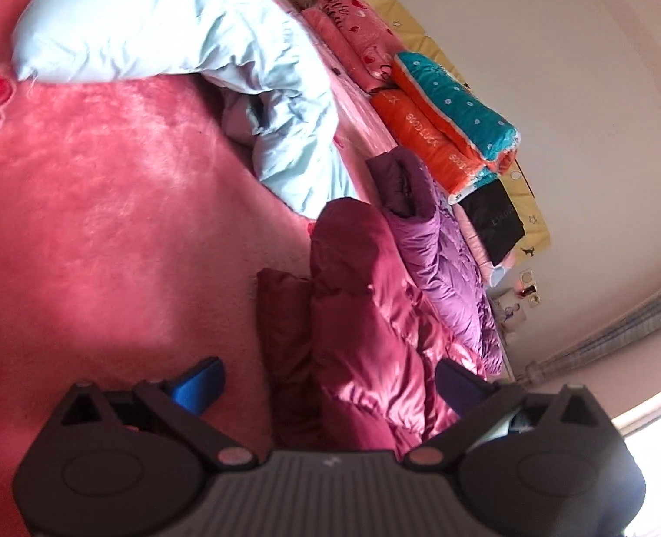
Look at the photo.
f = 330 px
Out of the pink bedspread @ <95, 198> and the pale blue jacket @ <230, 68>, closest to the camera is the pink bedspread.
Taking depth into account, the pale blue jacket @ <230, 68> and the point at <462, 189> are 1.25 metres apart.
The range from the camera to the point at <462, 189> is 1.23 metres.
